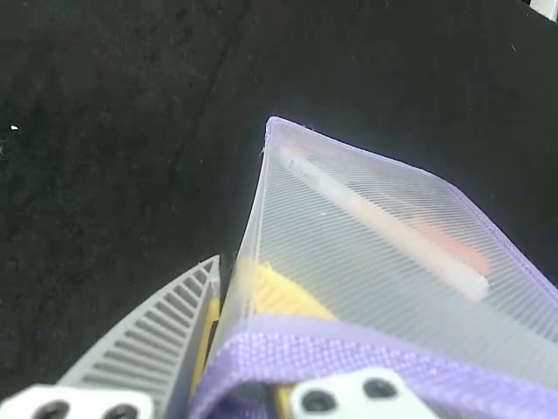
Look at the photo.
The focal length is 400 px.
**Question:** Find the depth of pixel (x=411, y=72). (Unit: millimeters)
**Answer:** Around 266 millimetres.

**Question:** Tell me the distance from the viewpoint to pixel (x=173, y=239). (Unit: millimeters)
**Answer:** Around 237 millimetres.

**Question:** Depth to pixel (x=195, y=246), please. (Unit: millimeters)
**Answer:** Around 238 millimetres.

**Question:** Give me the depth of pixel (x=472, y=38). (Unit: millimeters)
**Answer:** Around 274 millimetres.

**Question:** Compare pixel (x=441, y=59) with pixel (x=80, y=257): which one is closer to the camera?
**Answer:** Pixel (x=80, y=257).

